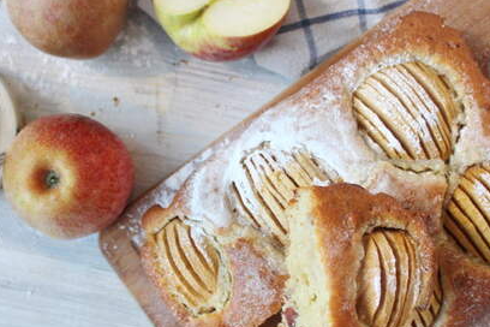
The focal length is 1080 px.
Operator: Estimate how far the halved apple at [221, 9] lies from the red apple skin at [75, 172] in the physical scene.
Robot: The real-world distance between the red apple skin at [75, 172] and the halved apple at [221, 9] is approximately 12.2 centimeters.
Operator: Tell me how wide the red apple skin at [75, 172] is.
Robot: The width across the red apple skin at [75, 172] works out to 7.2 centimeters.
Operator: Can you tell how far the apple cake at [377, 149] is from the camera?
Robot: From the lens, the apple cake at [377, 149] is about 59.0 centimeters away.
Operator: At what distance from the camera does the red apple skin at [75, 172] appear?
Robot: The camera's distance to the red apple skin at [75, 172] comes out to 59.4 centimeters.
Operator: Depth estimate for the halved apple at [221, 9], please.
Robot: Measured from the camera, the halved apple at [221, 9] is 60.5 centimeters away.
